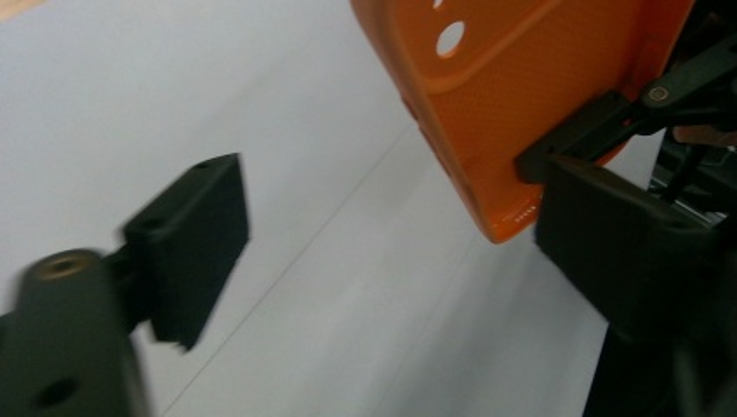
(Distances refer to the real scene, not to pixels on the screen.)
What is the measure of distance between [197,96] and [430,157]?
0.188 meters

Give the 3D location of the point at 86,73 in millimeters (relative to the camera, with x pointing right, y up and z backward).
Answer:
(-212, 101, -281)

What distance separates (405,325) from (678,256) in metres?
0.184

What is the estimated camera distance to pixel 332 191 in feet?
0.890

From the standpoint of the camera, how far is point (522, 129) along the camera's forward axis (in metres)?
0.124

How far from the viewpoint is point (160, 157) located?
261 millimetres

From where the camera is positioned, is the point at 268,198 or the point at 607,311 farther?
the point at 268,198

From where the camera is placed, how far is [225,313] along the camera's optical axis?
0.722 feet

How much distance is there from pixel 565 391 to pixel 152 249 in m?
0.259

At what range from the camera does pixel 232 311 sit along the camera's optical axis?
0.727ft

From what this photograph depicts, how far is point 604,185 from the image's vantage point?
80 mm

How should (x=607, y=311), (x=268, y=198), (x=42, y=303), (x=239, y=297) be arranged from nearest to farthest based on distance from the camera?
(x=42, y=303), (x=607, y=311), (x=239, y=297), (x=268, y=198)

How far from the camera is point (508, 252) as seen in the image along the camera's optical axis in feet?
0.899

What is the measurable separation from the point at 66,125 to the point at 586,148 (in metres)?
0.315

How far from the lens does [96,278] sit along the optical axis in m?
0.064

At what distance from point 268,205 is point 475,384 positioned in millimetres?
175

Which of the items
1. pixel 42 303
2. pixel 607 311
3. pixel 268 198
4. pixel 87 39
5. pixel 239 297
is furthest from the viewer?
pixel 87 39

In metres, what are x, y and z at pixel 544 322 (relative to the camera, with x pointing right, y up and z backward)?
(0.121, -0.078, -0.254)

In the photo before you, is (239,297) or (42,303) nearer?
(42,303)

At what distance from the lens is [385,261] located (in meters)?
0.254

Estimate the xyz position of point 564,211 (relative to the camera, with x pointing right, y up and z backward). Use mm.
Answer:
(48, -1, -91)

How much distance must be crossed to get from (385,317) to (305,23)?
0.905ft

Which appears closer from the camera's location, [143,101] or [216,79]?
[143,101]
